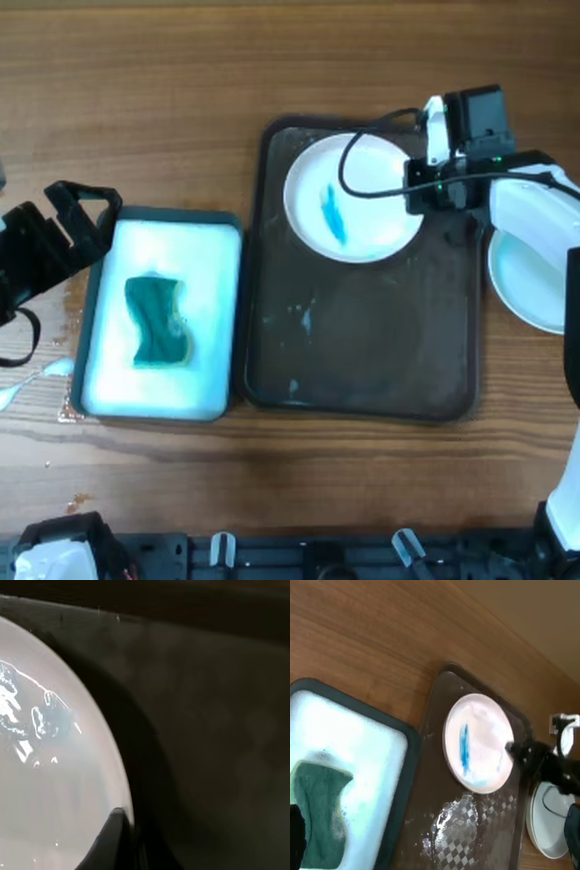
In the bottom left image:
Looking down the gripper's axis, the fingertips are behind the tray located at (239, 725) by 2 centimeters.
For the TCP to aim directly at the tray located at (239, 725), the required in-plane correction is 4 centimeters right and 3 centimeters up.
